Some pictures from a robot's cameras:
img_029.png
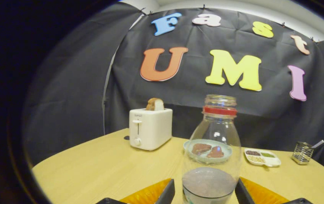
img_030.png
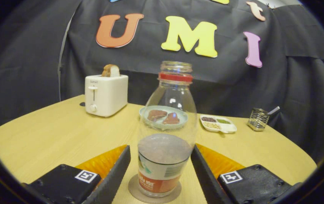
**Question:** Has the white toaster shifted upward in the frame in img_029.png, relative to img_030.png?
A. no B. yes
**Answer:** A. no

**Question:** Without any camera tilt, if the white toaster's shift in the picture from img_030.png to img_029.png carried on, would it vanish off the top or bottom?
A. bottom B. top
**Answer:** A. bottom

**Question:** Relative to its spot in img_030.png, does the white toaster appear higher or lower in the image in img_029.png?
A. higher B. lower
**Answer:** B. lower

